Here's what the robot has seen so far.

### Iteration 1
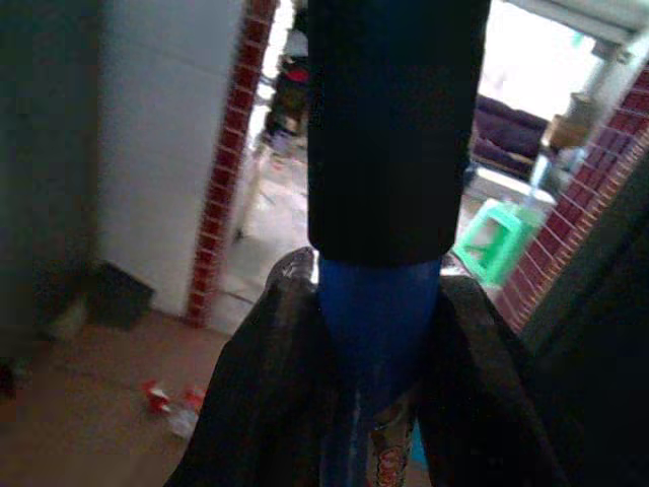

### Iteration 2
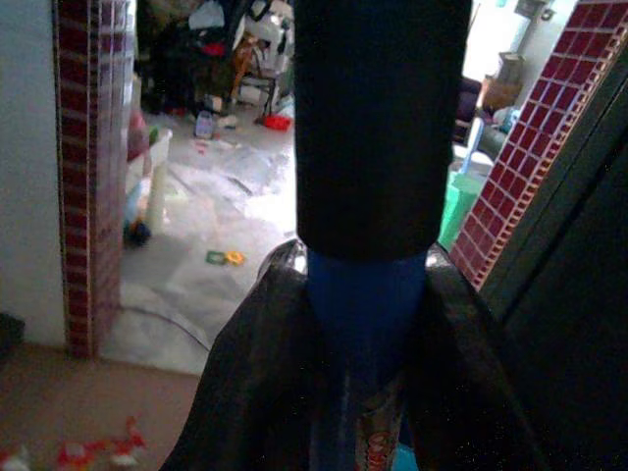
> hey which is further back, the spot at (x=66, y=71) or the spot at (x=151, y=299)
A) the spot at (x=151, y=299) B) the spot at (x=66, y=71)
A
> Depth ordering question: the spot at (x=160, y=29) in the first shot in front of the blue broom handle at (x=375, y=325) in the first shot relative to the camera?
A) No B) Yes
A
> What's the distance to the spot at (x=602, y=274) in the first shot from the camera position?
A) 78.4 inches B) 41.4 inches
B
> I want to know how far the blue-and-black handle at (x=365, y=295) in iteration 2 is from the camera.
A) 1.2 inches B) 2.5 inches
B
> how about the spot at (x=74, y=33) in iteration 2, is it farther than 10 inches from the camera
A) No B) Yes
B
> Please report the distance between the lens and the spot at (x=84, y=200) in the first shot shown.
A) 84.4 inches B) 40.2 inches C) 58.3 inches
B
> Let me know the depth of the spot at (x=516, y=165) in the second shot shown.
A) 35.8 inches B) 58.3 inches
A
